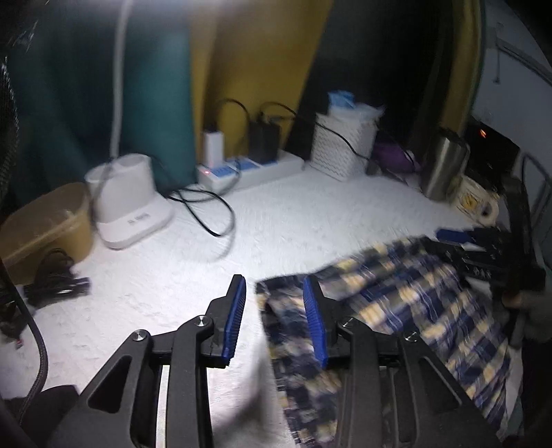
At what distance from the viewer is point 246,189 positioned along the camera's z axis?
12.80 inches

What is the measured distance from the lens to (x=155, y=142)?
223 millimetres

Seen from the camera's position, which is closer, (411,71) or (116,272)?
(116,272)

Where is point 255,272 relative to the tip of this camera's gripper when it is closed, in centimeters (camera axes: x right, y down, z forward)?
(-1.8, 0.8, 7.2)

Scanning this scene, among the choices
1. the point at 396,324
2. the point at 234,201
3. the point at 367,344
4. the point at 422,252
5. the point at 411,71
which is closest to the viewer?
the point at 367,344

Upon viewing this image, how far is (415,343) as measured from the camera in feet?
0.193

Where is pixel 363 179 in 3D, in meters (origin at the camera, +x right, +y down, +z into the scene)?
(0.187, -0.101, 0.408)

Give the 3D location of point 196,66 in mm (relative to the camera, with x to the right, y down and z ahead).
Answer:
(-87, -181, 175)

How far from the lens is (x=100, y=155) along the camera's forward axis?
193mm

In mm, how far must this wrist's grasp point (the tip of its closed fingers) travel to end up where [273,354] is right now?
58

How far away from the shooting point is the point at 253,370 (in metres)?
0.128

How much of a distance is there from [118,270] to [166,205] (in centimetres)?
10.9

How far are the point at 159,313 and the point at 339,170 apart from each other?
36.7 cm

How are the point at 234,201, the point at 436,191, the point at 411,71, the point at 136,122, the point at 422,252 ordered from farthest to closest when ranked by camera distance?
the point at 411,71 > the point at 436,191 > the point at 234,201 > the point at 422,252 > the point at 136,122

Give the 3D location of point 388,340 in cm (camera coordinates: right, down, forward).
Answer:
(4.5, 4.5, 6.6)

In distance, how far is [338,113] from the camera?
31.8cm

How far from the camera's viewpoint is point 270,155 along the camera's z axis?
1.135 feet

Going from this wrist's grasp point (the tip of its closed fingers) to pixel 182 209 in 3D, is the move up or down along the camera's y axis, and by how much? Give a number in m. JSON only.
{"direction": "up", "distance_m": 0.060}

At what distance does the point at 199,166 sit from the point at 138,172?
114 mm

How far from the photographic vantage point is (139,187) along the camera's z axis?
0.223 meters

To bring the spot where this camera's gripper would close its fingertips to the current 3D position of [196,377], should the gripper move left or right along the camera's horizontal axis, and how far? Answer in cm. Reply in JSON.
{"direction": "left", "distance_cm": 2.3}

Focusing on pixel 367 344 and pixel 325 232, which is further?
pixel 325 232

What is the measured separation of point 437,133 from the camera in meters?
0.323

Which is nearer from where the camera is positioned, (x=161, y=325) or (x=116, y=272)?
(x=161, y=325)

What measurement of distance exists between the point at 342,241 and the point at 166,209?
22.5cm

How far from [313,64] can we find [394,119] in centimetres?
42.2
